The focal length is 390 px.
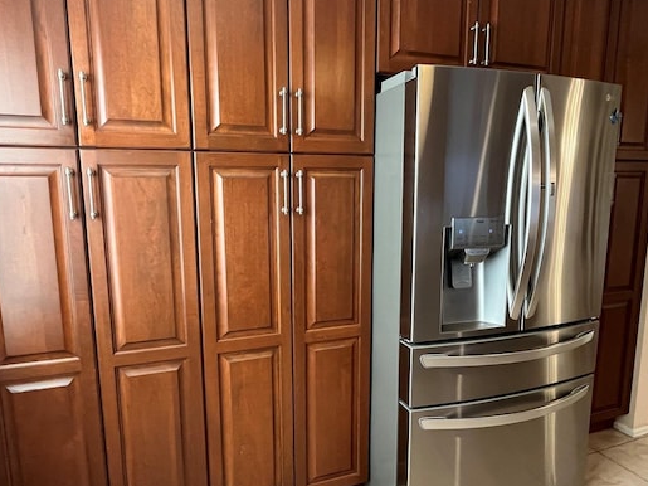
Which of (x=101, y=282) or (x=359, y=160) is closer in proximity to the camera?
(x=101, y=282)

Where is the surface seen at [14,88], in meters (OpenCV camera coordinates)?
(-0.90, -0.45, 1.12)

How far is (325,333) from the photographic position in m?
1.56

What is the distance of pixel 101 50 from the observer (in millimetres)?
1186

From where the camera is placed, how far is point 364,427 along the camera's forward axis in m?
1.67

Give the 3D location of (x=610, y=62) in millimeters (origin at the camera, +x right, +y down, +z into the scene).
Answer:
(1339, -843, 1921)

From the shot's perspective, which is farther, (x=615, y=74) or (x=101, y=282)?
(x=615, y=74)

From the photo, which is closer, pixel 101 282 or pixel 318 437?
pixel 101 282

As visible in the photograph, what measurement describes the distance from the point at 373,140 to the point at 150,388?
1230 mm

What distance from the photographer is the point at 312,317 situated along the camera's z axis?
60.5 inches

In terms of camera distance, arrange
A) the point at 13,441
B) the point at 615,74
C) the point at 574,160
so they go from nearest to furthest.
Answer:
the point at 13,441 < the point at 574,160 < the point at 615,74

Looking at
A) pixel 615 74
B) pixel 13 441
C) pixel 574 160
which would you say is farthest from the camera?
pixel 615 74

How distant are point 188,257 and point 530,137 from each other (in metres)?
1.24

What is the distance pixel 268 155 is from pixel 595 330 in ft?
5.02

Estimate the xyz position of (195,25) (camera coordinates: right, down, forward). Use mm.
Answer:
(-419, -704, 1275)

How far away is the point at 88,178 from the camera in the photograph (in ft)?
3.94

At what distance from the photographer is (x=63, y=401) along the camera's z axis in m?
1.25

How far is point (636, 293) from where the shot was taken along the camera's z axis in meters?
2.18

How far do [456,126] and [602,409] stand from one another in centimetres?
195

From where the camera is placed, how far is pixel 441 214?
136cm

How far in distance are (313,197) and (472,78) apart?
0.66 metres

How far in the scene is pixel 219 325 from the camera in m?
1.42

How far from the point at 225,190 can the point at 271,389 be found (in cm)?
78
